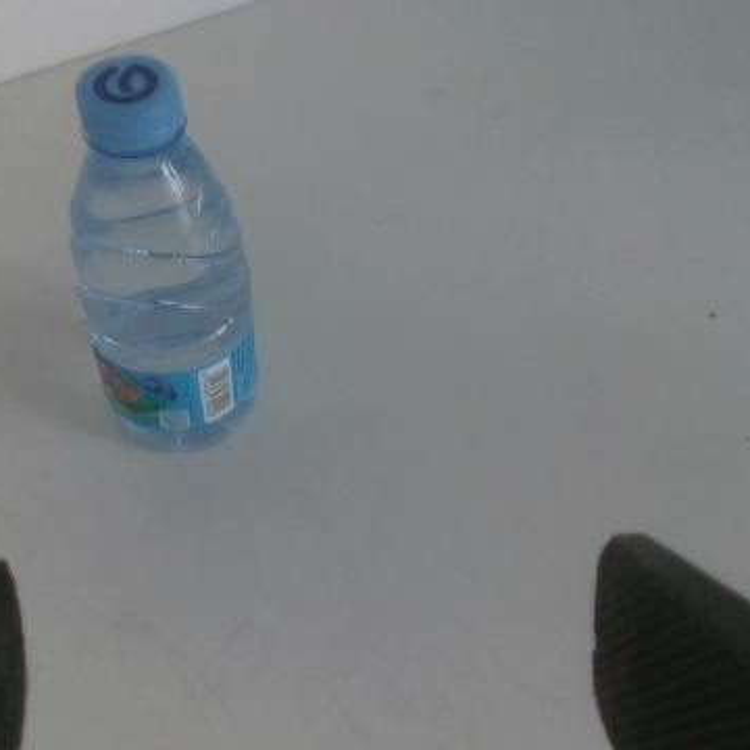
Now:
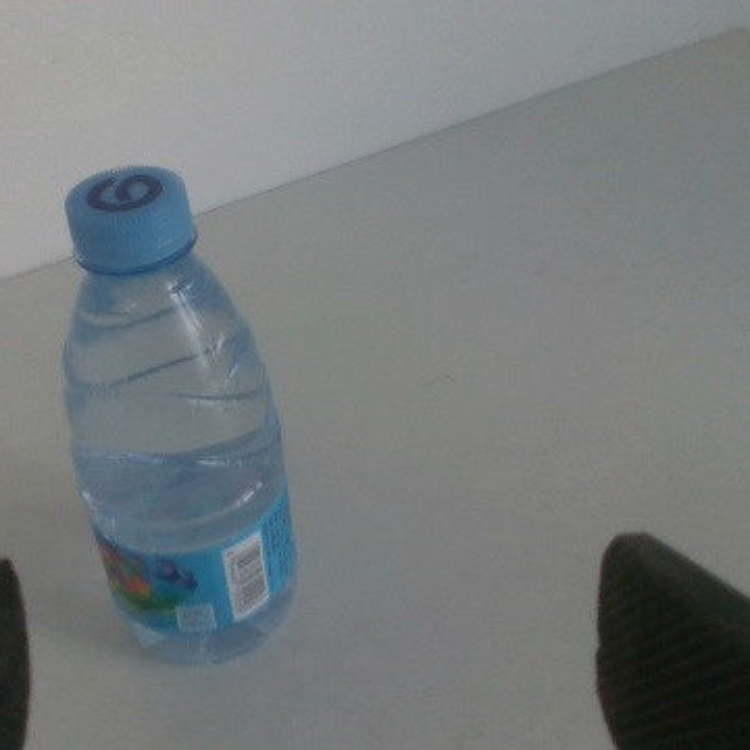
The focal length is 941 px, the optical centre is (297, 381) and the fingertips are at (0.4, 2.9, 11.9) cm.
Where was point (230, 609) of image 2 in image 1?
[202, 414]
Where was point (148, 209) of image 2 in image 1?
[147, 102]
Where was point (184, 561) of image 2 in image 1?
[166, 378]
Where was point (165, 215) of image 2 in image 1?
[161, 108]
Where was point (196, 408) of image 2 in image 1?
[181, 265]
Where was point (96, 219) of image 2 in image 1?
[102, 109]
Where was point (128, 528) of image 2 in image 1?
[122, 351]
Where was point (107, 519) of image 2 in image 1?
[104, 343]
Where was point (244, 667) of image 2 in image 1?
[212, 457]
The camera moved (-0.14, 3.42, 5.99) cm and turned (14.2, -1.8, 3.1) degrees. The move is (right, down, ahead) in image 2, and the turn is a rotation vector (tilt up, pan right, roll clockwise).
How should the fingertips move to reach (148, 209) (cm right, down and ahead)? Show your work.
Match in image 1: (147, 102)
Lens distortion: small
Without the rotation = (147, 102) rotated by (-14.2, 1.8, -3.1) degrees = (175, 351)
Shift in y = 351 − 209 = 142 px
Pixels from centre = 351 − 381 = -30 px
Depth = (focal length × move down − pixels from centre × move ahead) ÷ shift = (941 × 3.42 − (-30) × 5.99) ÷ 142 = (3218.22 − (-179.7)) ÷ 142 = 3397.92 ÷ 142 = 23.9 cm
Right of the camera = (x − centre x) × depth ÷ focal length = (148 − 297) × 23.9 ÷ 941 = -3.8 cm
Down from the camera = (y − centre y) × depth ÷ focal length = (209 − 381) × 23.9 ÷ 941 = -4.4 cm
Offset = (right, down, depth) − fingertips = (-3.8, -4.4, 23.9) − (0.4, 2.9, 11.9) = (-4.2, -7.3, 12.0) cm
Between the fingers? no
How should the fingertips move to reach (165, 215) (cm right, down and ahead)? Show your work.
Match in image 1: (161, 108)
Lens distortion: small
Without the rotation = (161, 108) rotated by (-14.2, 1.8, -3.1) degrees = (188, 356)
Shift in y = 356 − 215 = 141 px
Pixels from centre = 356 − 381 = -25 px
Depth = (focal length × move down − pixels from centre × move ahead) ÷ shift = (941 × 3.42 − (-25) × 5.99) ÷ 141 = (3218.22 − (-149.75)) ÷ 141 = 3367.97 ÷ 141 = 23.9 cm
Right of the camera = (x − centre x) × depth ÷ focal length = (165 − 297) × 23.9 ÷ 941 = -3.4 cm
Down from the camera = (y − centre y) × depth ÷ focal length = (215 − 381) × 23.9 ÷ 941 = -4.2 cm
Offset = (right, down, depth) − fingertips = (-3.4, -4.2, 23.9) − (0.4, 2.9, 11.9) = (-3.8, -7.1, 12.0) cm
Between the fingers? no
